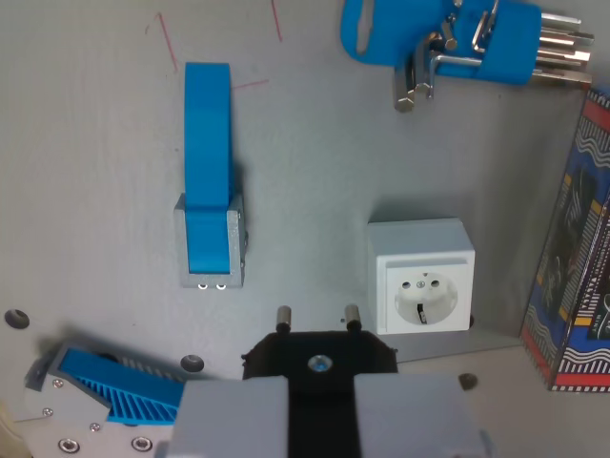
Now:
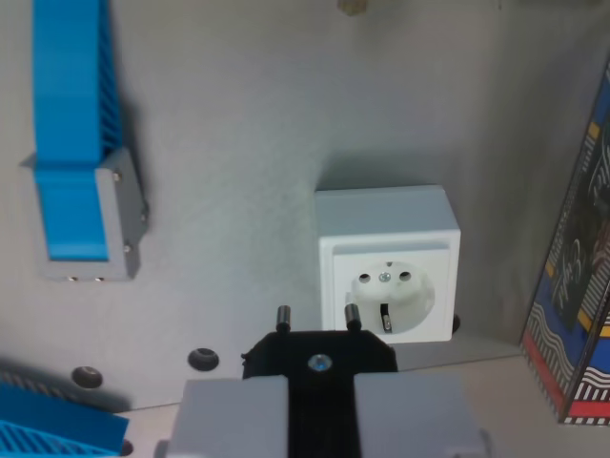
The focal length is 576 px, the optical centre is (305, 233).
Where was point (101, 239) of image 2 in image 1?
[226, 259]
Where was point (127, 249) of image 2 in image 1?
[242, 265]
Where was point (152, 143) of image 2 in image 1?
[254, 190]
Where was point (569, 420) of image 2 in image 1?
[555, 388]
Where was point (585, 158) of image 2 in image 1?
[562, 199]
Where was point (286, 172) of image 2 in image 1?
[348, 209]
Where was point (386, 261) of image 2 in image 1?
[423, 272]
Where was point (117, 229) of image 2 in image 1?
[237, 251]
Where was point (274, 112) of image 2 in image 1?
[341, 168]
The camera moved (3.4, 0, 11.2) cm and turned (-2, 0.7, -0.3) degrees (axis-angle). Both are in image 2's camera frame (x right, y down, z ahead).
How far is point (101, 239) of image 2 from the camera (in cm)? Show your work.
Match in image 1: (226, 259)
Lens distortion: small
Corrected for the turn = (226, 259) rotated by (2, -0.7, 0.3) degrees = (219, 238)
Disparity in x = 219 − 101 = 118 px
Pixels from centre = 219 − 305 = -86 px
Depth = (focal length × move right − pixels from centre × move ahead) / disparity = (576 × 3.4 − (-86) × 11.2) / 118 = (1958.4 − (-963.2)) / 118 = 2921.6 / 118 = 24.8 cm
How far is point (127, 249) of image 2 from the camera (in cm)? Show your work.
Match in image 1: (242, 265)
Lens distortion: small
Corrected for the turn = (242, 265) rotated by (2, -0.7, 0.3) degrees = (235, 245)
Disparity in x = 235 − 127 = 108 px
Pixels from centre = 235 − 305 = -70 px
Depth = (focal length × move right − pixels from centre × move ahead) / disparity = (576 × 3.4 − (-70) × 11.2) / 108 = (1958.4 − (-784)) / 108 = 2742.4 / 108 = 25.4 cm
